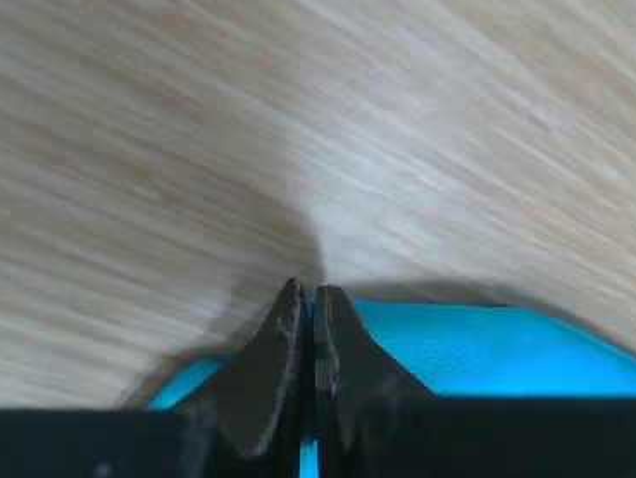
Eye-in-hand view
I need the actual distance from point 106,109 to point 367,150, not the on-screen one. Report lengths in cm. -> 5.3 cm.
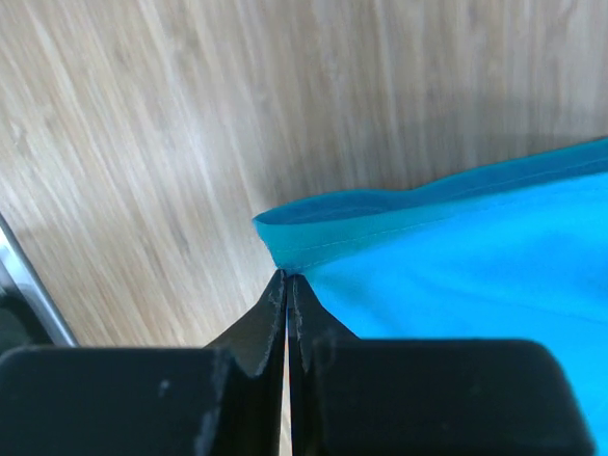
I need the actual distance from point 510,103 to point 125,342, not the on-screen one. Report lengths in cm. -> 22.4 cm.
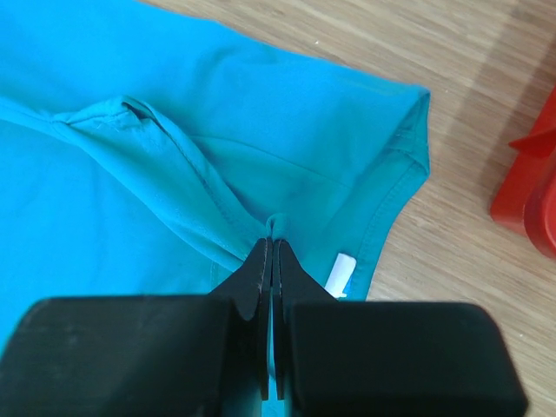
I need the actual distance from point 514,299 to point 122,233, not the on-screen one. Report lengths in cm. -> 24.9 cm.
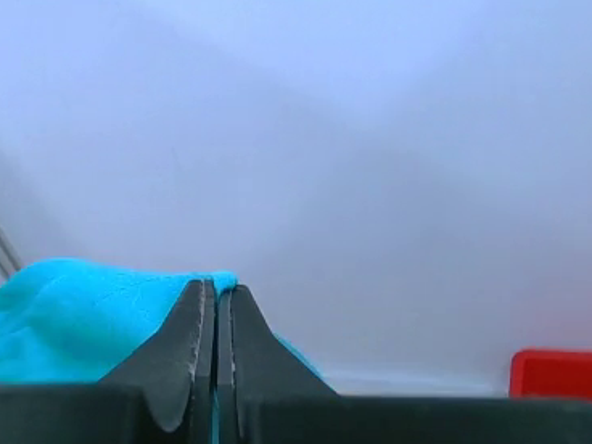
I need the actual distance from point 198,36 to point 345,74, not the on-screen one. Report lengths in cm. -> 15.6 cm.
